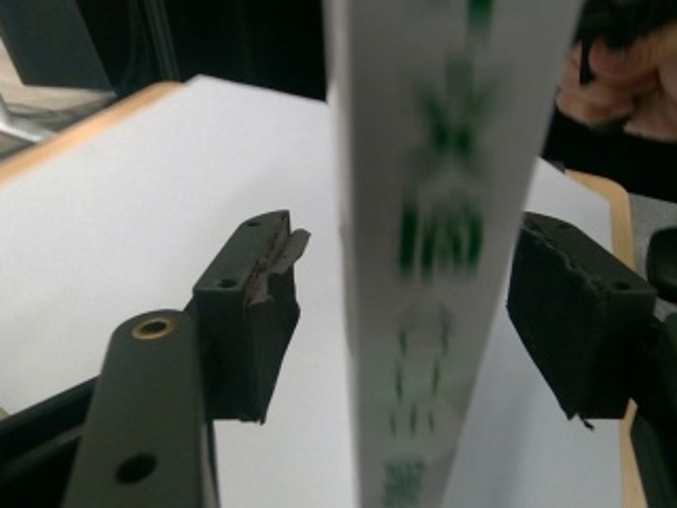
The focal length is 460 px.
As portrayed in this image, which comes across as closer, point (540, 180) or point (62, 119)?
point (540, 180)

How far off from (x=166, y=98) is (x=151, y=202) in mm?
214

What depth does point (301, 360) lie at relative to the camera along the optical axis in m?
0.28

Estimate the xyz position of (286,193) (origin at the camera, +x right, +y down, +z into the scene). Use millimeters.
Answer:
(-45, -53, 410)

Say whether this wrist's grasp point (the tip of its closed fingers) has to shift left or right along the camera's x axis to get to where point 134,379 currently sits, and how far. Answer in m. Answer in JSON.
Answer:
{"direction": "left", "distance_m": 0.047}

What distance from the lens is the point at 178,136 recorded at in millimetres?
487

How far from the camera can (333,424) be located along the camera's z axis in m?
0.25

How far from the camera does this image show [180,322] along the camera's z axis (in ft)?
0.26

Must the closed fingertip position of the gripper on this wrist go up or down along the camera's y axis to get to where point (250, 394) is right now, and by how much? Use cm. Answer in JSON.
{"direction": "down", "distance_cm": 2.4}

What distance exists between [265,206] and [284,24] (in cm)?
120.9

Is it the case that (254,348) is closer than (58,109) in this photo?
Yes

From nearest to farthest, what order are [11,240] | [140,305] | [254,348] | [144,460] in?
[144,460] < [254,348] < [140,305] < [11,240]

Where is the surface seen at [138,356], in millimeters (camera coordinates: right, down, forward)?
(-30, 15, 71)

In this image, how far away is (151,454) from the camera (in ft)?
0.18

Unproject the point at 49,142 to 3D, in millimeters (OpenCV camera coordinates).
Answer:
(-307, -119, 513)

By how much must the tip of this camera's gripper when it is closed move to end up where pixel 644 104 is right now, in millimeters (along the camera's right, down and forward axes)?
(152, -85, 132)

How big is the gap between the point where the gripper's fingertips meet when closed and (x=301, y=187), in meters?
0.32

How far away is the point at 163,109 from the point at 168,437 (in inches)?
21.26

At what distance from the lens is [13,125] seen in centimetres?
181.6

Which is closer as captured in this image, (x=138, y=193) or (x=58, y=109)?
(x=138, y=193)

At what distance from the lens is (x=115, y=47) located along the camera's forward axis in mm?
1668

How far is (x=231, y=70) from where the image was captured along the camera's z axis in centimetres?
161.0

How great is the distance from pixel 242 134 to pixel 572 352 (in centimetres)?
45.7

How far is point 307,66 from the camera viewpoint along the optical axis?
1472 mm

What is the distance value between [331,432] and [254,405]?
0.17m

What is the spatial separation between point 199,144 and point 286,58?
3.734ft

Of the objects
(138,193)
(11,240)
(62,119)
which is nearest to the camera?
(11,240)
